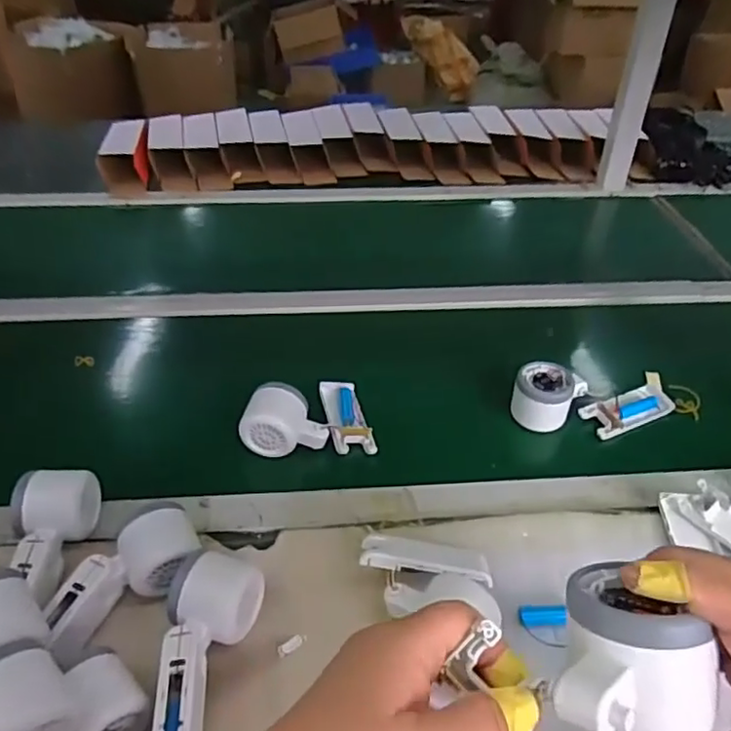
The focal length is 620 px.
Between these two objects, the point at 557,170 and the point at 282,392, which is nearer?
the point at 282,392

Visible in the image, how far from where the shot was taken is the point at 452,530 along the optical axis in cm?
53.7

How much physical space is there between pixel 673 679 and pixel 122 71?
7.891 ft

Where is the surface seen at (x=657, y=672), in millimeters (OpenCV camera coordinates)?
(114, 119, 241)

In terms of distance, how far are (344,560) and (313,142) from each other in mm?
810

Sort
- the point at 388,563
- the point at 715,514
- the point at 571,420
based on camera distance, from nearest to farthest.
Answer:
1. the point at 388,563
2. the point at 715,514
3. the point at 571,420

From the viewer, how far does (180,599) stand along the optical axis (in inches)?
17.44

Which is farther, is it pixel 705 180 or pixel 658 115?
pixel 658 115

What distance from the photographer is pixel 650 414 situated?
65.2 cm

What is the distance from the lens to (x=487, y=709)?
22.2cm

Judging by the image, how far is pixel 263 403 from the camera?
59.5cm

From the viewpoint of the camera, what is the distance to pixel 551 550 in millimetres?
517

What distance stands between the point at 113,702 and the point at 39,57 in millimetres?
2220

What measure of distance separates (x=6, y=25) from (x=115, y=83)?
41.8 cm

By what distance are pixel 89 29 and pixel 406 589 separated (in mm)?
2395

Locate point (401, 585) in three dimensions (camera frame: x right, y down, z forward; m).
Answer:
(0.027, 0.165, 0.464)

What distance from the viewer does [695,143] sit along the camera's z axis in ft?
3.88

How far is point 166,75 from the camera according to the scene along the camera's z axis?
221.5 cm

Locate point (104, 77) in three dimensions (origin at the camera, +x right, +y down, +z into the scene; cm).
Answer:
(-88.8, -98.1, 210.5)

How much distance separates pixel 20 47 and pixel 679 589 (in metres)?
2.50

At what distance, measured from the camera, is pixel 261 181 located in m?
1.06

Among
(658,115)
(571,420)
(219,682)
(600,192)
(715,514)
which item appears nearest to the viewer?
(219,682)
